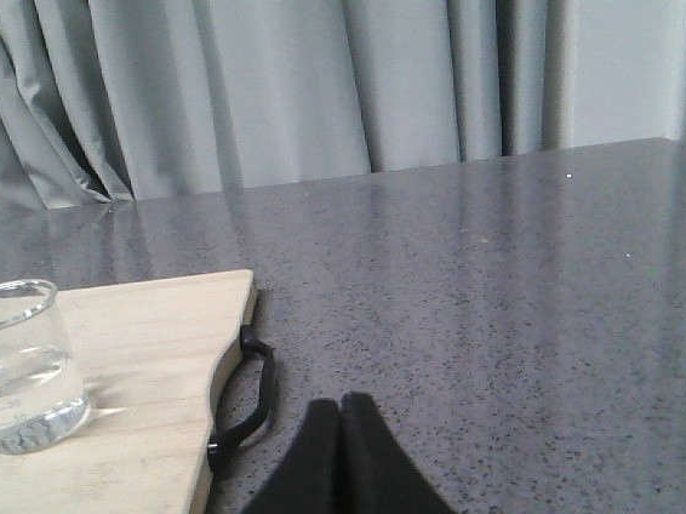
Relative to the camera, the pale board at (101, 506) sits at a depth of 21.5 centimeters.
For the tool tip to get to the black handle at (224, 443), move it 5.0 centimeters to the left, 8.0 centimeters down and 11.0 centimeters forward.
Relative to my fingers, the pale board at (101, 506) is on my left.
In the gripper frame, the pale board at (101, 506)'s up/down displacement from the approach line is 8.1 centimeters down.
